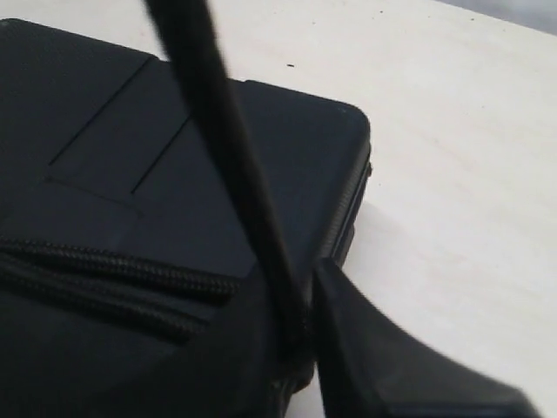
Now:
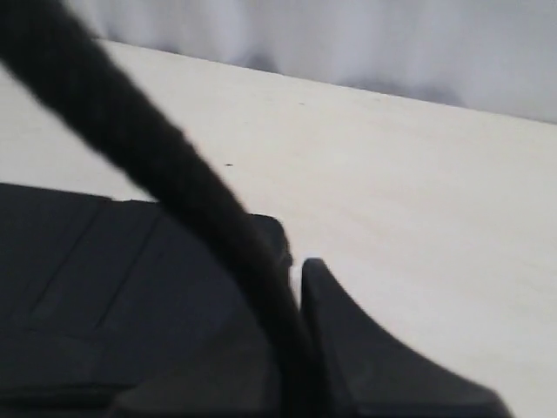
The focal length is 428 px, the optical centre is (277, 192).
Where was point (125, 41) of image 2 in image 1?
out of view
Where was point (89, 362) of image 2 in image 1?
[118, 229]
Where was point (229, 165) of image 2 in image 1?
[290, 65]
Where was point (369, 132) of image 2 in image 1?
[457, 52]
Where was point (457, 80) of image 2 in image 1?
out of view
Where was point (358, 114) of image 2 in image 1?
[445, 31]
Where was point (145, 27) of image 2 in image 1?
out of view
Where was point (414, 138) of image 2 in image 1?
[511, 65]
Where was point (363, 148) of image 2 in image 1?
[448, 68]
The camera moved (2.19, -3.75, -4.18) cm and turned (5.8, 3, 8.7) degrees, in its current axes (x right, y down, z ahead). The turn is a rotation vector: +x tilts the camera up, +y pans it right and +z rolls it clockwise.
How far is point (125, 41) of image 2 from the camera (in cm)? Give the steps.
In image 1: out of view, so can't triangulate
Estimated depth ~ 56.4 cm
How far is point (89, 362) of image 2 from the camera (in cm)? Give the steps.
In image 1: (118, 229)
Lens distortion: small
With the camera's turn undone = (118, 229) rotated by (-5.8, -3, -8.7) degrees = (100, 301)
Disparity in y = 301 - 362 = -61 px
Pixels from centre = 301 - 192 = 109 px
Depth = (focal length * move down - pixels from centre * move ahead) / disparity = (428 * (-3.75) - 109 * (-4.18)) / (-61) = (-1605 - (-455.62)) / (-61) = -1149.38 / (-61) = 18.8 cm
